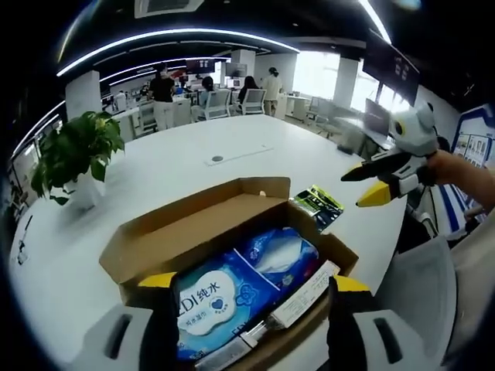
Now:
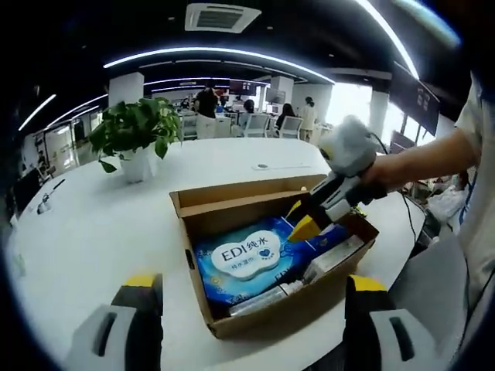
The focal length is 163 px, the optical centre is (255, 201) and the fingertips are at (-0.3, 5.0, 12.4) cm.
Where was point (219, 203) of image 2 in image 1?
[163, 234]
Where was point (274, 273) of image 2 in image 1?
[230, 328]
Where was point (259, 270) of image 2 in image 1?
[215, 325]
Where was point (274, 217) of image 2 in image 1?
[224, 252]
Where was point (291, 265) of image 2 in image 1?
[249, 317]
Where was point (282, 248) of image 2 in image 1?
[239, 292]
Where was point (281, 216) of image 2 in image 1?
[234, 248]
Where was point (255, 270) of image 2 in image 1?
[210, 326]
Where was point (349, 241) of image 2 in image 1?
[320, 273]
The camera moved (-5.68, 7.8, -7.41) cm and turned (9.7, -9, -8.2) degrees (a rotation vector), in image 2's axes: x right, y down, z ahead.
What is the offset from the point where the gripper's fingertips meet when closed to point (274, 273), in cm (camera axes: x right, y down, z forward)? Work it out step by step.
In image 1: (230, 328)
Lens distortion: too large to triangulate
Depth by eye ≈ 20.6 cm
Right of the camera ≈ 2.6 cm
Down from the camera ≈ 9.8 cm
From the fingertips = (right, down, depth) − fingertips = (2.6, 9.8, 20.6) − (-0.3, 5.0, 12.4) = (2.9, 4.8, 8.2) cm
Would the fingertips close on that exact spot? no
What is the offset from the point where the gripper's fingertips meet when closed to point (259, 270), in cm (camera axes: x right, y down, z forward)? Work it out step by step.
In image 1: (215, 325)
Lens distortion: too large to triangulate
Depth by eye ≈ 21.0 cm
Right of the camera ≈ 0.6 cm
Down from the camera ≈ 9.4 cm
From the fingertips = (right, down, depth) − fingertips = (0.6, 9.4, 21.0) − (-0.3, 5.0, 12.4) = (0.9, 4.4, 8.6) cm
Would the fingertips close on that exact spot? no
